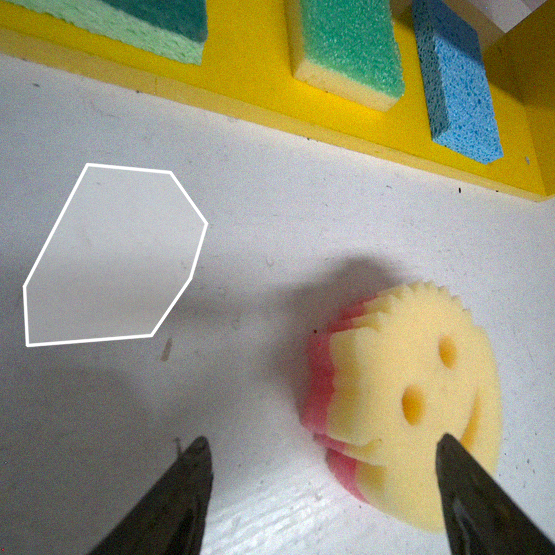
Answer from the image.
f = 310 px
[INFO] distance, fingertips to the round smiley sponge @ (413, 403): 2.5 inches
